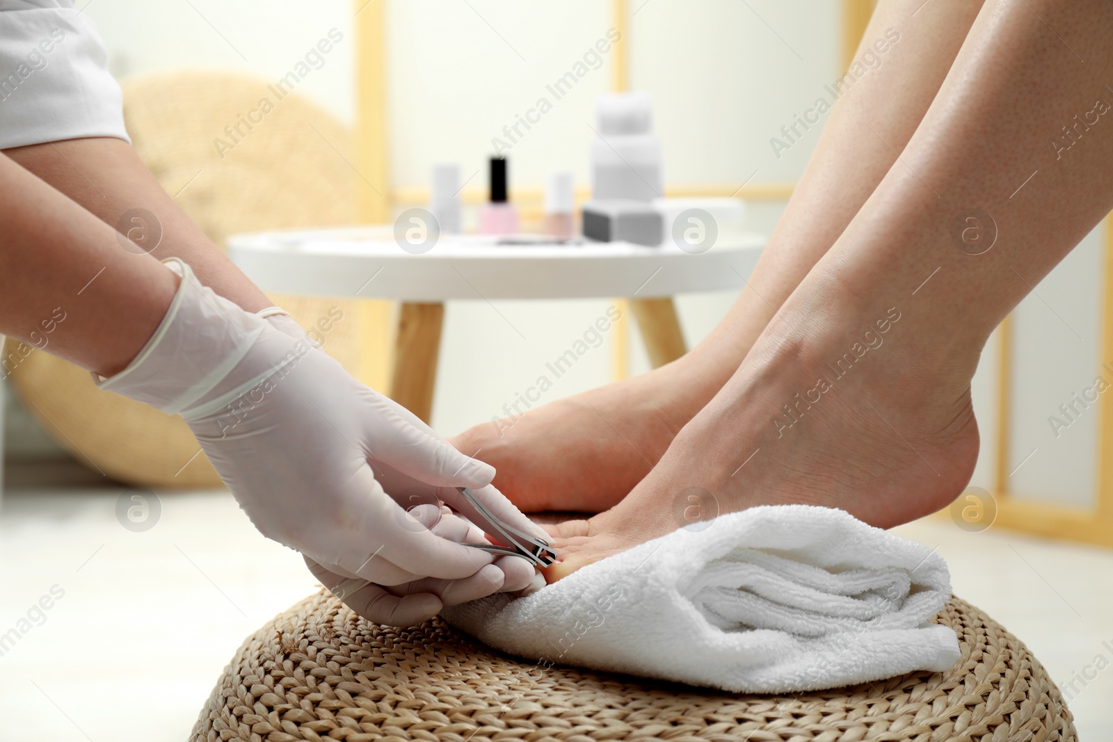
Estimate the camera's range to the white latex glove at pixel (302,439). Give it in centimetres. -> 67.6
The nail polish bottle at pixel (498,204) and the folded white towel at pixel (741,608): which is further from the camera? -> nail polish bottle
How big is the folded white towel at pixel (741,608) along its longest side? Give it in centimetres. -> 23.0
Could you tell me how long the nail polish bottle at pixel (498,204) is in the real world? Give it in centimetres. -> 7.2
To grasp the white bottle at pixel (626,149), what opening width is needed? Give it in centimetres. -> 6.2
So how far away from us is the white bottle at pixel (626,149) in this picture? Give it in centimetres. -> 131.3
